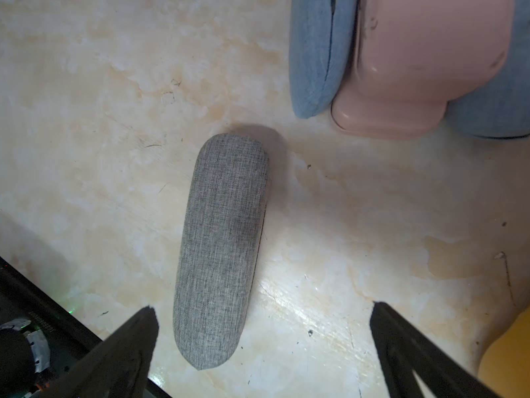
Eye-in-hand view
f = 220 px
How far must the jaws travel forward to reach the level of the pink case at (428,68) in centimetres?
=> Roughly 6.8 cm.
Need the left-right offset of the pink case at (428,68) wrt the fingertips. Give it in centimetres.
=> Maybe 8.3 cm to the right.
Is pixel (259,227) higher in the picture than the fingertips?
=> Yes.
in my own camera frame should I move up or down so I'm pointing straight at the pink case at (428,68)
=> Go up to aim at the pink case at (428,68).
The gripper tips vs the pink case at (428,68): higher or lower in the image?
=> In the image, the gripper tips appear lower than the pink case at (428,68).
